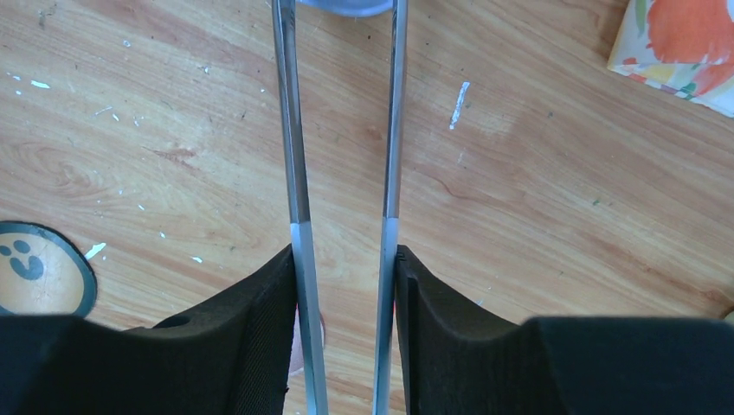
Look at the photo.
Distance of the point at <21, 108> from the lens? Use cm. No need to be exact. Approximately 20 centimeters
Work out how far the point at <630, 271> is from the camera's viewpoint. Use cm. No need to be exact. Approximately 25 centimeters
Tell me the distance from the camera to the point at <579, 246>. Use cm. No need to be exact. Approximately 24 centimeters
How far does the camera sit from the point at <125, 271>? Use cm. No need to be exact. Approximately 24 centimeters
Estimate how far from the lens the point at <79, 182> is. Use cm. No need to be exact. Approximately 22 centimeters
In this picture, how far from the camera is the point at <343, 302>? Use cm. No need to be exact. Approximately 26 centimeters
